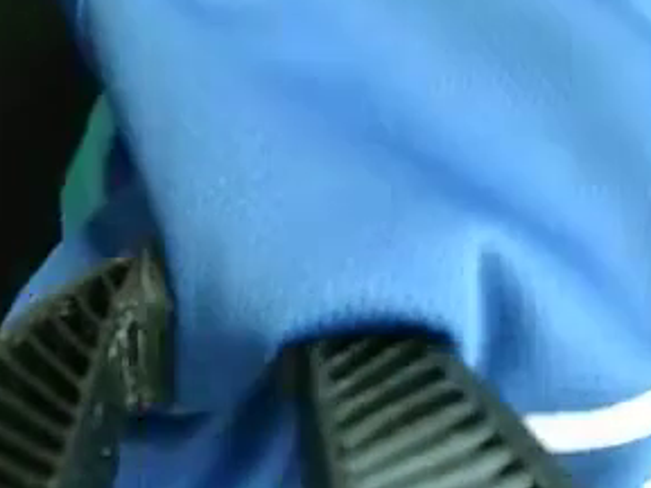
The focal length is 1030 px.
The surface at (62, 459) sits 9.5 centimetres from the camera.
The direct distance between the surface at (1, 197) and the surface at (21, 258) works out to 1.5 centimetres.
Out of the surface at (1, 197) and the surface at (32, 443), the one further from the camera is the surface at (1, 197).
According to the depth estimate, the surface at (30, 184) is 24.0 centimetres from the camera.
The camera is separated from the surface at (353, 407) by 10.1 centimetres.
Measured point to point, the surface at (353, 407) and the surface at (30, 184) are 16.0 centimetres apart.
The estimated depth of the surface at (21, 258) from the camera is 24.0 centimetres.
